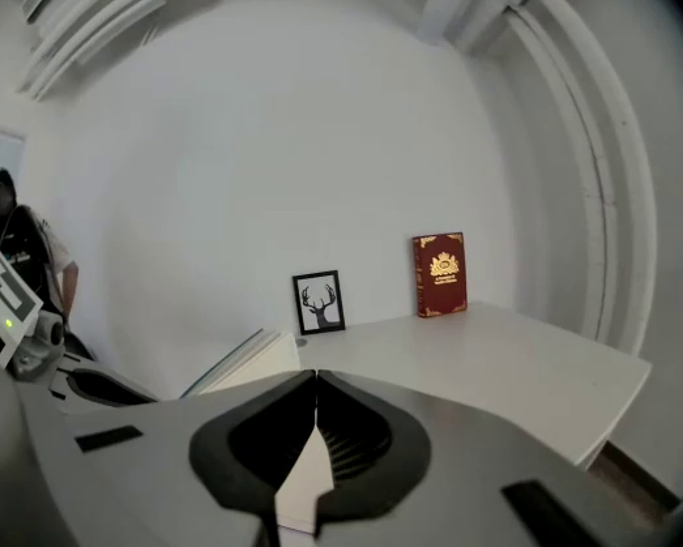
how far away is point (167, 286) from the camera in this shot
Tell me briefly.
59.9 centimeters.
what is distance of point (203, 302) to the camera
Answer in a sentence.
I'd estimate 61.6 centimeters.
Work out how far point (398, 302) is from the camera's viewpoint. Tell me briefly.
Looks like 67.0 centimeters.
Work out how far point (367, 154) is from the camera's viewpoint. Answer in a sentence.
That's 62.2 centimeters.
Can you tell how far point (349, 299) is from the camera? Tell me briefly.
Depth: 65.7 centimeters.
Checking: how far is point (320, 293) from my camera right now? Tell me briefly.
Close to 64.1 centimeters.
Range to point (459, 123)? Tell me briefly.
63.0 centimeters from the camera.
